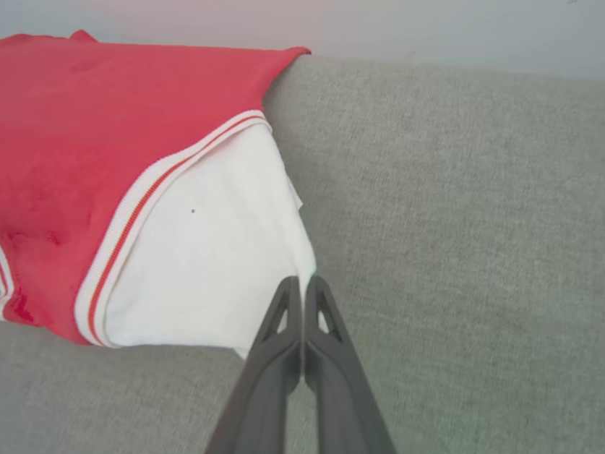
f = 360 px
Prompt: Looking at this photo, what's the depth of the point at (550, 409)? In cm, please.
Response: Close to 15.3 cm.

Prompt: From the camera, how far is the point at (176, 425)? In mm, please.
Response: About 169 mm.

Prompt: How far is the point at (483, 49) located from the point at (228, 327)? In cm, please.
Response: Approximately 38.4 cm.

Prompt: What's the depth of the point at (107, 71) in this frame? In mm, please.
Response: The depth is 263 mm.

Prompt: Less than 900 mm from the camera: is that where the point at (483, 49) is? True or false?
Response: true

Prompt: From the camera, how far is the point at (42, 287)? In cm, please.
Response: 17.0 cm or so.

